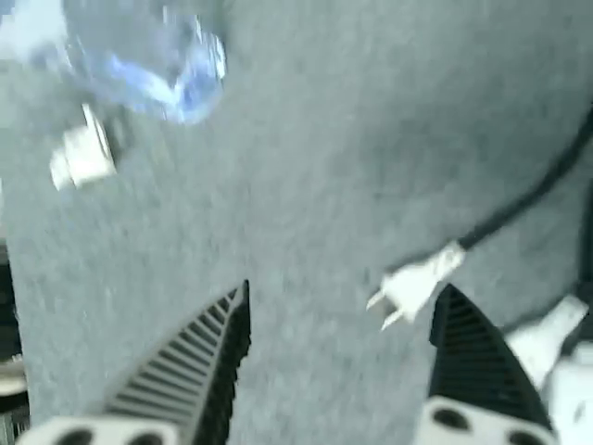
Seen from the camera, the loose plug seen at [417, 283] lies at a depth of 21 centimeters.
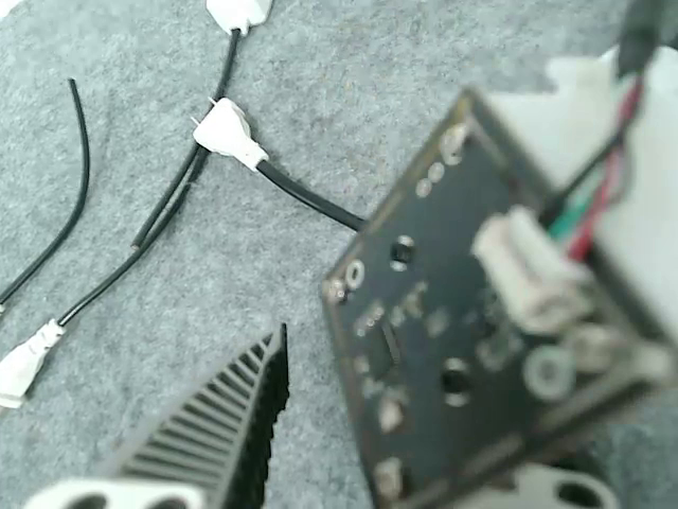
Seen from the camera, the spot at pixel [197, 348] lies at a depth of 17 centimeters.
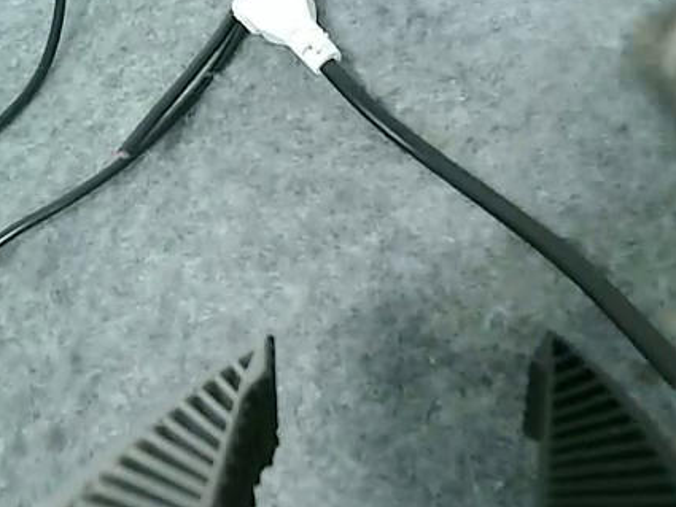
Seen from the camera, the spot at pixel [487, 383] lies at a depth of 15 centimeters.
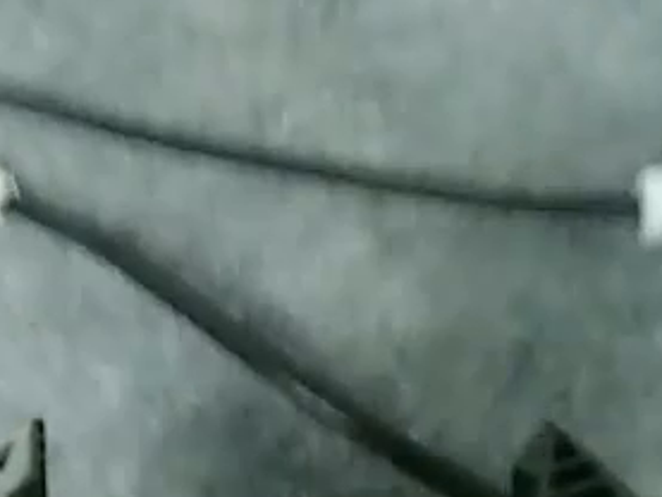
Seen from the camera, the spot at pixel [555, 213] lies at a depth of 18 centimeters.
